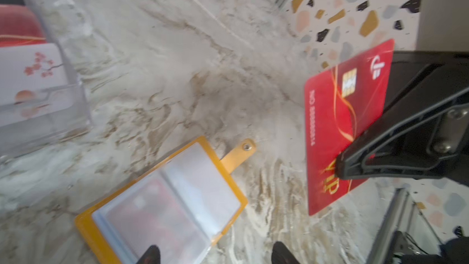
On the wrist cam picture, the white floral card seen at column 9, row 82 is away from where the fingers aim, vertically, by 6.6 centimetres up.
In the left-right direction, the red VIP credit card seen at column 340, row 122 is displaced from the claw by 6.6 centimetres right.
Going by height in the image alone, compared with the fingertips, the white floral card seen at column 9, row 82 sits higher.
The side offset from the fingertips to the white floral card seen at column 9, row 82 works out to 15.5 centimetres left.
